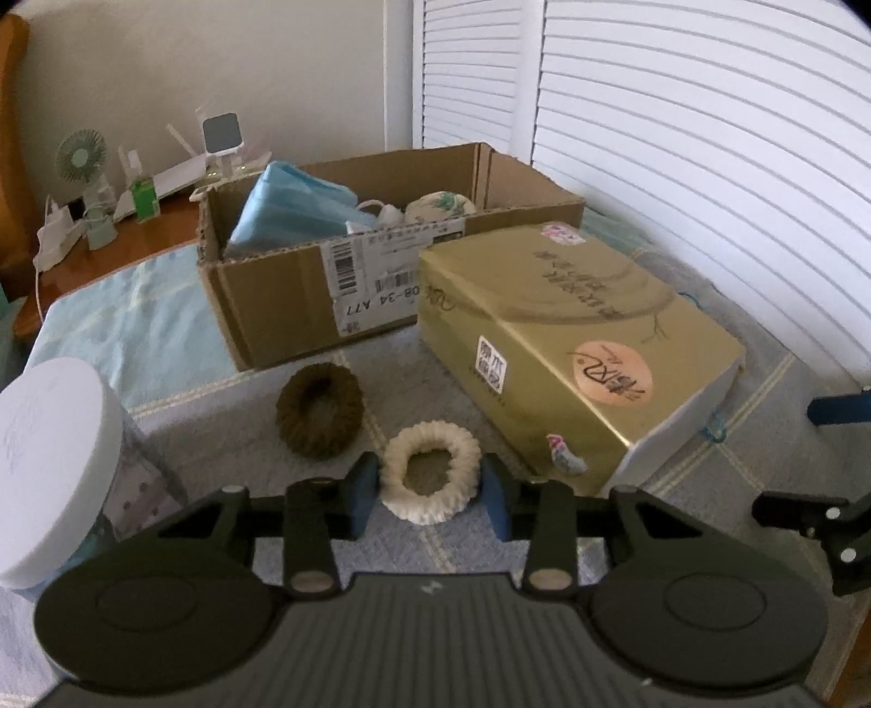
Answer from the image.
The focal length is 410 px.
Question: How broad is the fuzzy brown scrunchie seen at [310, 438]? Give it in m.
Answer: 0.040 m or so.

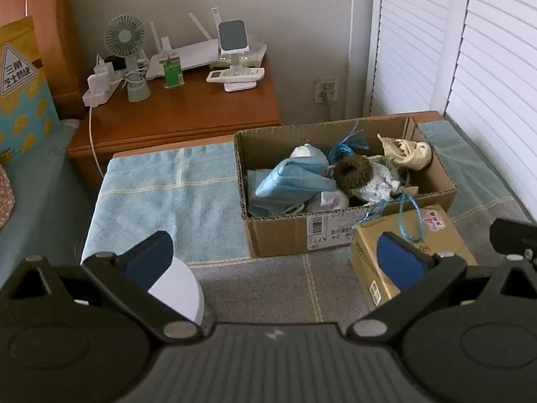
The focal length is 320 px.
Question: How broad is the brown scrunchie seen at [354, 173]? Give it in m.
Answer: 0.043 m or so.

